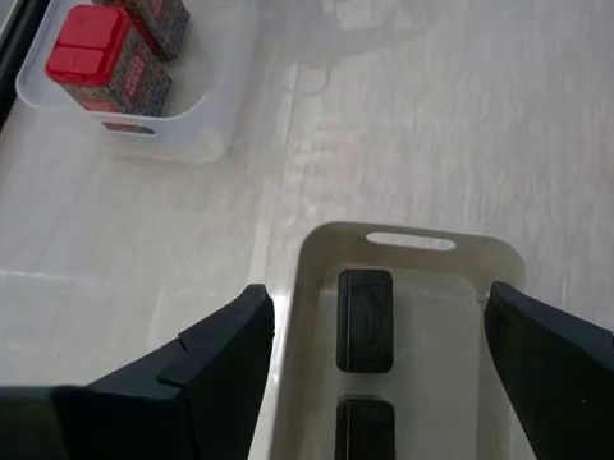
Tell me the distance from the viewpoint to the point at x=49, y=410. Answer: approximately 3.7 cm
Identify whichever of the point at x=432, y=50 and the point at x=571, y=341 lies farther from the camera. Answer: the point at x=432, y=50
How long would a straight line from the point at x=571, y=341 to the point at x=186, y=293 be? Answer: approximately 30.1 cm
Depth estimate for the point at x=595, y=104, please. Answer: approximately 34.7 cm
